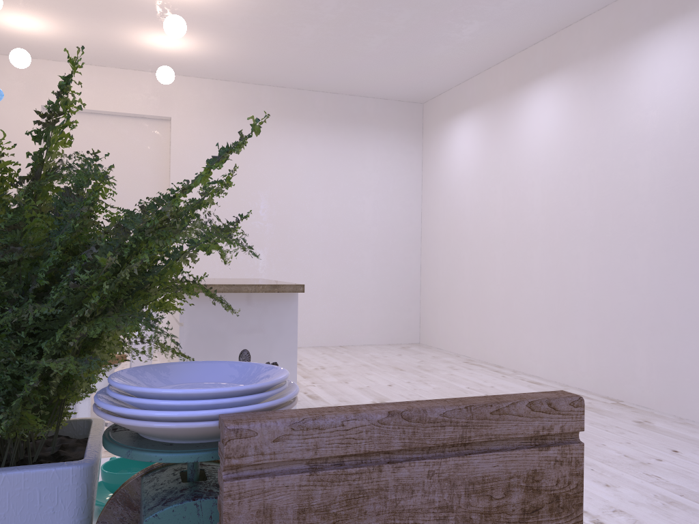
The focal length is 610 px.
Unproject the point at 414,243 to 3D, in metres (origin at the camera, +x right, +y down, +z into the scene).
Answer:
(0.78, -0.22, 7.36)

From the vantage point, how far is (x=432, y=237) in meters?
7.12

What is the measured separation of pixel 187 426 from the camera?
0.42 meters

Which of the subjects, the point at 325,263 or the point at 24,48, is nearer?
the point at 24,48

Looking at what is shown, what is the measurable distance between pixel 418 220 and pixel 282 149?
72.6 inches

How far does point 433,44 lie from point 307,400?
10.8 ft

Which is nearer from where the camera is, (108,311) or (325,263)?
(108,311)

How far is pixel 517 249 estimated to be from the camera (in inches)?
219

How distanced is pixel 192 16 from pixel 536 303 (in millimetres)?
3747

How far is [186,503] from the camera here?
44 cm

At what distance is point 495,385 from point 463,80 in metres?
3.32

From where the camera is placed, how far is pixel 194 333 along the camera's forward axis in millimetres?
3260

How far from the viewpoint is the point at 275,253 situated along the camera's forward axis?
22.2 ft

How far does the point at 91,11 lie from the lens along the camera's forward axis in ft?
15.7

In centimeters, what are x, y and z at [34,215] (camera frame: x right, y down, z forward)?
(-26, -4, 49)

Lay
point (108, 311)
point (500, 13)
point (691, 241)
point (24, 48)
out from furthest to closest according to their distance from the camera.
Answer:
point (24, 48)
point (500, 13)
point (691, 241)
point (108, 311)

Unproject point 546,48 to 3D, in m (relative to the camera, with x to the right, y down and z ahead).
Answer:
(1.70, -1.84, 5.21)

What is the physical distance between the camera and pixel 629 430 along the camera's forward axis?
3581 mm

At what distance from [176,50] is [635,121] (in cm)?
403

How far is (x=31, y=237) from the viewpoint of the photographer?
0.50 meters

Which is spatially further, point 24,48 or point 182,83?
point 182,83

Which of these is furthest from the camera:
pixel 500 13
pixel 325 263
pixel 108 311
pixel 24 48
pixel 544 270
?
pixel 325 263

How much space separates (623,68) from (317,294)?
12.8 ft
